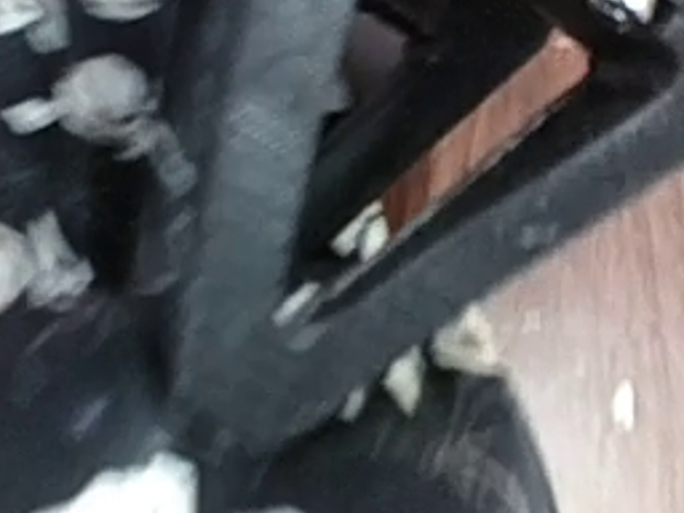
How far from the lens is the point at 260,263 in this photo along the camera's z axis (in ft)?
0.292

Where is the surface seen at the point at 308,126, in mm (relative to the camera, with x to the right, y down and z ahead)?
(-3, -12, 85)

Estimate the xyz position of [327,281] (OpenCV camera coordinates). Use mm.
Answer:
(-2, 3, 98)

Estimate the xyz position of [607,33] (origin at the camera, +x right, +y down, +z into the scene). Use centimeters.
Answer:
(2.8, -2.4, 9.1)

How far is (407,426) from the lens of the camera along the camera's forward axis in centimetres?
11.0

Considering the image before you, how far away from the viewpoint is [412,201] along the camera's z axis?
16.8 cm

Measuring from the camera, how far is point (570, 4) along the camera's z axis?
0.089 m

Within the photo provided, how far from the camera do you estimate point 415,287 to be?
94 millimetres

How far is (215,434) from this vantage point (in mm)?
96

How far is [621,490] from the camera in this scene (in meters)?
0.149

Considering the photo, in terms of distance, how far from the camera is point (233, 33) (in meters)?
0.081

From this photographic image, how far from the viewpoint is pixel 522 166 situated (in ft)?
0.310

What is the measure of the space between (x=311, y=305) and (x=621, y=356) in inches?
3.40
